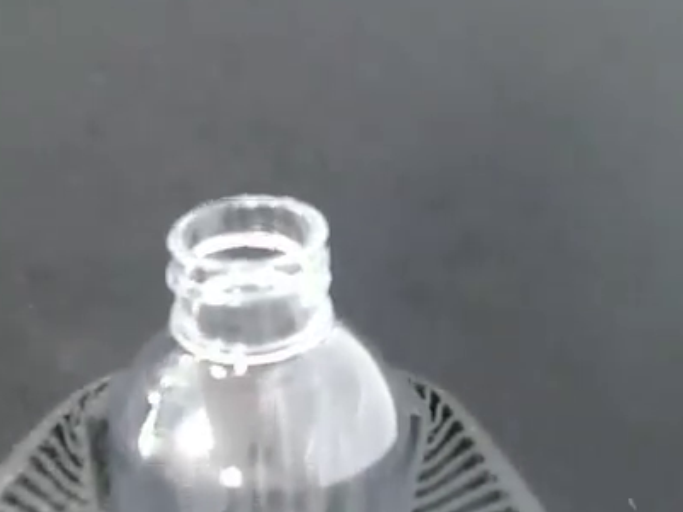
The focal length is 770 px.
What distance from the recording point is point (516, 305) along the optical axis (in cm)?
30.5

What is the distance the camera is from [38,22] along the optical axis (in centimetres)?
34.6

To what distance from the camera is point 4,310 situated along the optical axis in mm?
296

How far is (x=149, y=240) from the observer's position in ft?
1.010

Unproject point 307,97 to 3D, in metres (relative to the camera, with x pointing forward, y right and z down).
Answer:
(0.333, -0.015, -0.068)

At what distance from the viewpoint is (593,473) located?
28.4 cm

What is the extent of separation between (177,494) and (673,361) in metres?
0.241

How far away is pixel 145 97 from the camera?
0.332m

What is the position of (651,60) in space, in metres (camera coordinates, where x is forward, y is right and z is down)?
(0.345, 0.133, -0.084)

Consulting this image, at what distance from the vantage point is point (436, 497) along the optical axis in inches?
3.80

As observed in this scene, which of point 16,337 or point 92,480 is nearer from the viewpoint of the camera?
point 92,480

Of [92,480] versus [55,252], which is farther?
[55,252]

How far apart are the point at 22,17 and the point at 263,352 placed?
295mm

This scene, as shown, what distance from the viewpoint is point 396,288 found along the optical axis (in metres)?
0.304

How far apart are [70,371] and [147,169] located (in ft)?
0.292

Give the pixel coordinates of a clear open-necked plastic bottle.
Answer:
(247,273)

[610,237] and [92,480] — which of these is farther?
[610,237]

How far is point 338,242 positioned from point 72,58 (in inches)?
5.76
